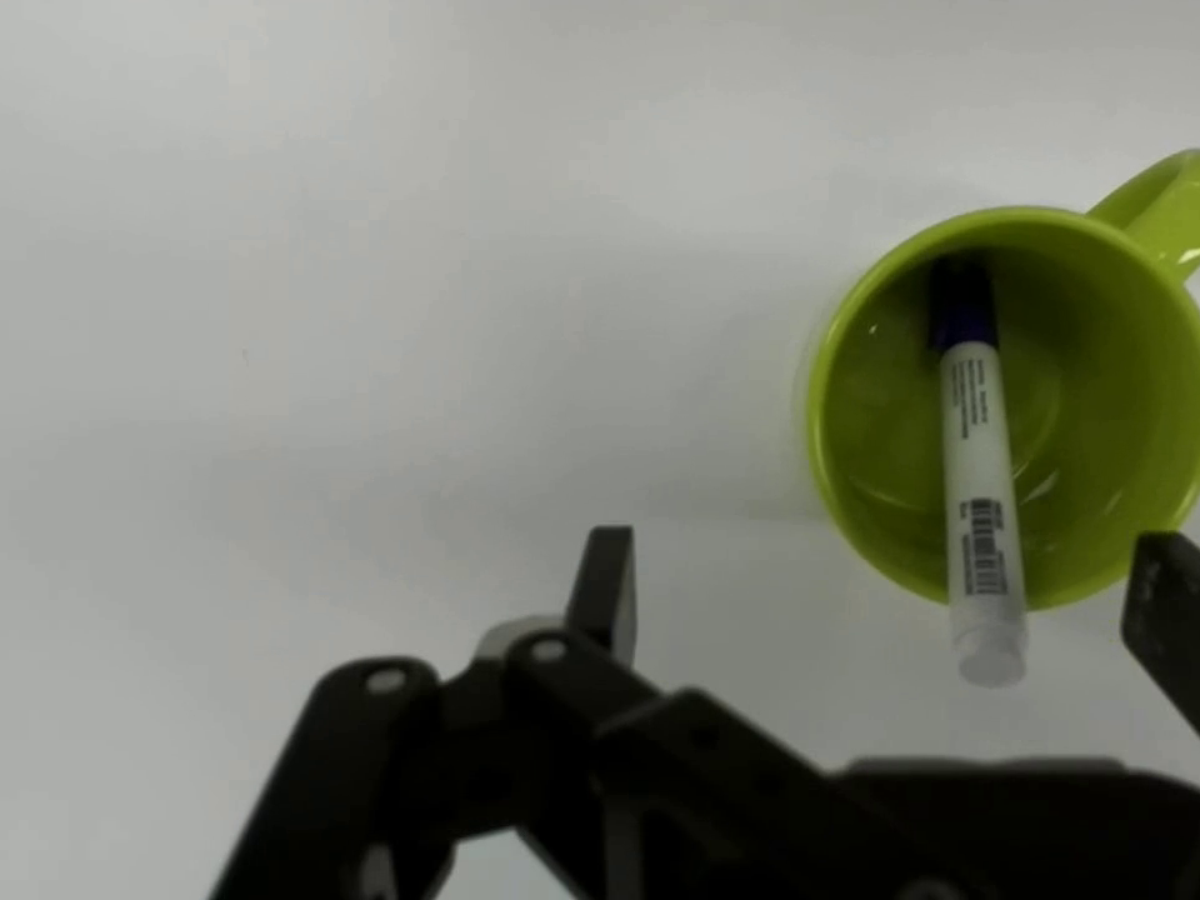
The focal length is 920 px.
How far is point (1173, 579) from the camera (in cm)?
14.4
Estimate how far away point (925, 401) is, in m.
0.27
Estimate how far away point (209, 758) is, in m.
0.32
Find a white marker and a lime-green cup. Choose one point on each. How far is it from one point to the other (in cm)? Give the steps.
White marker: at (978, 485), depth ≈ 19.9 cm
Lime-green cup: at (1111, 360), depth ≈ 23.0 cm
Offset across the image ≈ 5.2 cm
Depth offset = 23.0 - 19.9 = 3.1 cm
Total distance = √(offset across the image² + depth offset²) = √(5.2² + 3.1²) = 6.1 cm
